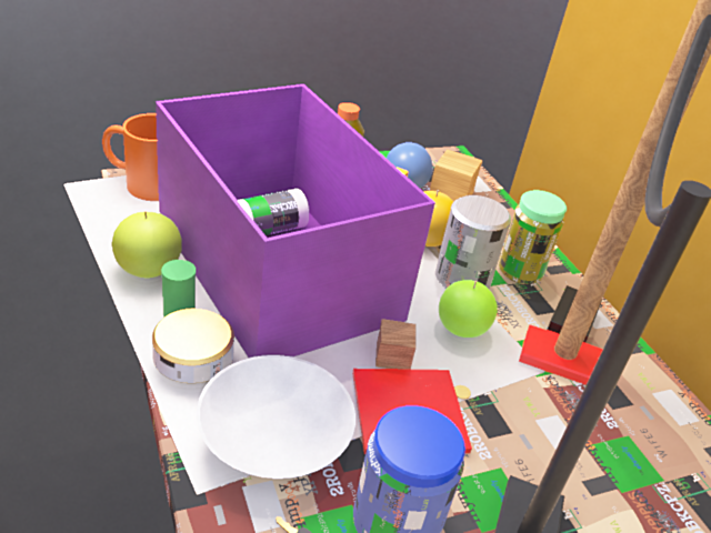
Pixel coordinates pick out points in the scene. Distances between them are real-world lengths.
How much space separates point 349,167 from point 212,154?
0.186 metres

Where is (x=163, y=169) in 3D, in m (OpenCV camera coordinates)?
(-0.237, -0.120, 0.916)

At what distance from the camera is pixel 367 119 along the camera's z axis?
2.791 m

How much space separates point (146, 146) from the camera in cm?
96.2

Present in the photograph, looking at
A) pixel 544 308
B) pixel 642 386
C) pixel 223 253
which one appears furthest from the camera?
pixel 544 308

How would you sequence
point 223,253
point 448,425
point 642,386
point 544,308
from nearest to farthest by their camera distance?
point 448,425, point 223,253, point 642,386, point 544,308

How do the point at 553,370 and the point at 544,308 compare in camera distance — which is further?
the point at 544,308

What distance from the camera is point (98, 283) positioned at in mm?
1857

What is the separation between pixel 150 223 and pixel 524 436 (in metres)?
0.477

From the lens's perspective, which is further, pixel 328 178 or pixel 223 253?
pixel 328 178

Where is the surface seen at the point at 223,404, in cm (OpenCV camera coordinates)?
(-13.0, 13.7, 73.3)

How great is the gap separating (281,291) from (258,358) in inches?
3.03

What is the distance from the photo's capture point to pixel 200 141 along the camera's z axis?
94.2 cm

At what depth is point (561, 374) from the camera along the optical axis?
84.6 centimetres

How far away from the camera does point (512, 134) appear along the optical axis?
9.371ft

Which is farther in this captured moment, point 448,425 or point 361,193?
point 361,193

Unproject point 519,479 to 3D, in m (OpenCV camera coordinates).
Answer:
(0.157, 0.203, 0.707)

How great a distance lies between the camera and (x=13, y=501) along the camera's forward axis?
4.452ft

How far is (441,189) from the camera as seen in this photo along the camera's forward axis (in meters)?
1.109

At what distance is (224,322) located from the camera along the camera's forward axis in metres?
0.794

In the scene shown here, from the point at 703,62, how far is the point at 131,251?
611 mm

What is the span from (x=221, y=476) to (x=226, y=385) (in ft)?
0.315

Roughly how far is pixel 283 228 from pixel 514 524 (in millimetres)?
479
